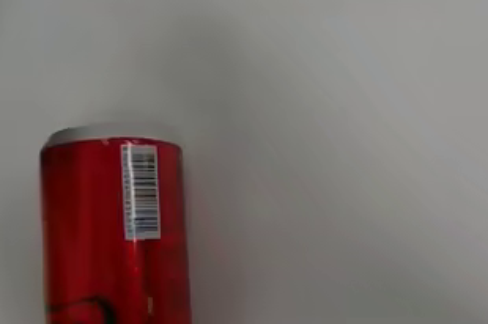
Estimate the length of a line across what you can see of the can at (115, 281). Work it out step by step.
Actual span ≈ 5.0 cm
Edge pixels: (45, 284), (190, 279)
Apparent span = √((190 - 45)² + (284 - 279)²) = 145 px
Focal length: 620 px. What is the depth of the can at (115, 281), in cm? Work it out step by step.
Distance = focal length × actual span / apparent span = 620 × 5.0 / 145 = 21.4 cm
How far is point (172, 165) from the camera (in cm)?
21.6
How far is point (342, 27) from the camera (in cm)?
23.7
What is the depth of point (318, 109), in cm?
23.8
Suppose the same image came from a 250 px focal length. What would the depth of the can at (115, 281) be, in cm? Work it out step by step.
Distance = focal length × actual span / apparent span = 250 × 5.0 / 145 = 8.6 cm
